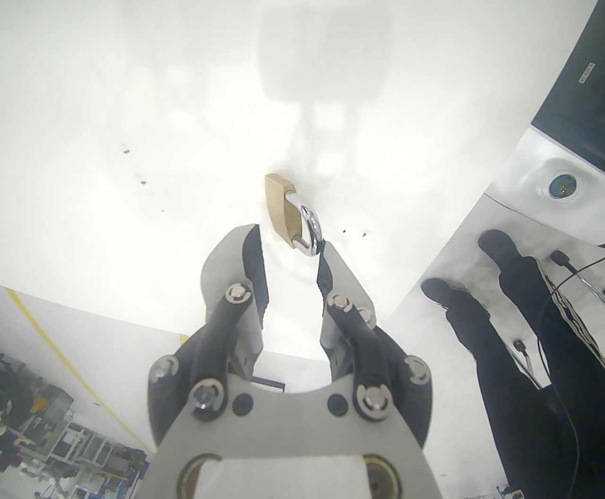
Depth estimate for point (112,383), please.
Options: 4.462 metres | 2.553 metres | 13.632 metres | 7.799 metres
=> 2.553 metres
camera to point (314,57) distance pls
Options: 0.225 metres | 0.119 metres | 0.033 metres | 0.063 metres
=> 0.119 metres
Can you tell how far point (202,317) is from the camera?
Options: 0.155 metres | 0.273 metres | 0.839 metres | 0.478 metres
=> 0.273 metres
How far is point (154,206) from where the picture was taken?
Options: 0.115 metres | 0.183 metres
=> 0.183 metres
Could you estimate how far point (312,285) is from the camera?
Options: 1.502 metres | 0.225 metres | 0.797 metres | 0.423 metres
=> 0.225 metres
